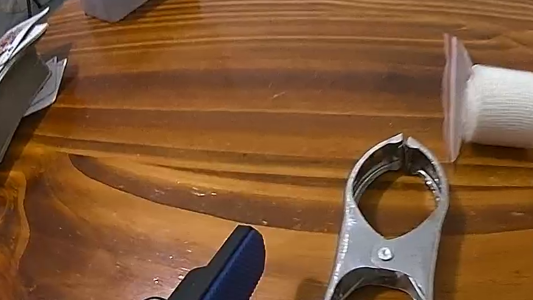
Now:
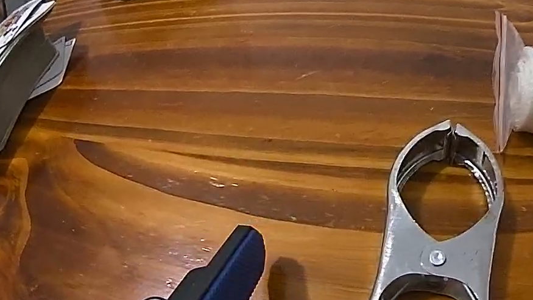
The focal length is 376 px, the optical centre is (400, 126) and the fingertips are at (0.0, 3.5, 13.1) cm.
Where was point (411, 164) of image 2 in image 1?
[369, 173]
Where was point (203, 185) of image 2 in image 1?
[186, 194]
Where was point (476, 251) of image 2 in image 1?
[420, 249]
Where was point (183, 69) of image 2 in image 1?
[167, 90]
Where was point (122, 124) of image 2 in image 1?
[112, 140]
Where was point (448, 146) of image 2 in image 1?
[403, 157]
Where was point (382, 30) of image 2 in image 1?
[349, 52]
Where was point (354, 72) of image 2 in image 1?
[322, 91]
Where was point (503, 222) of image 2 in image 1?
[448, 224]
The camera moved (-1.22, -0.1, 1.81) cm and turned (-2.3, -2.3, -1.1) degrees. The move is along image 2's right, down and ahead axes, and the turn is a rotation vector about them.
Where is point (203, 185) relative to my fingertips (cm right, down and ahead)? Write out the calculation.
In image 1: (186, 194)
Lens distortion: too large to triangulate
Depth by eye ≈ 14.2 cm
Right of the camera ≈ -8.3 cm
Down from the camera ≈ 2.5 cm
Offset = (right, down, depth) − fingertips = (-8.3, 2.5, 14.2) − (0.0, 3.5, 13.1) = (-8.3, -1.0, 1.1) cm
Is that point where the fingertips would close? no
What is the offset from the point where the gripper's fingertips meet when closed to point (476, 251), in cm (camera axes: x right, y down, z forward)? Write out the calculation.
In image 1: (420, 249)
Lens distortion: too large to triangulate
Depth by eye ≈ 11.1 cm
Right of the camera ≈ 2.4 cm
Down from the camera ≈ 3.9 cm
Offset = (right, down, depth) − fingertips = (2.4, 3.9, 11.1) − (0.0, 3.5, 13.1) = (2.4, 0.4, -2.0) cm
Is that point where the fingertips would close? maybe
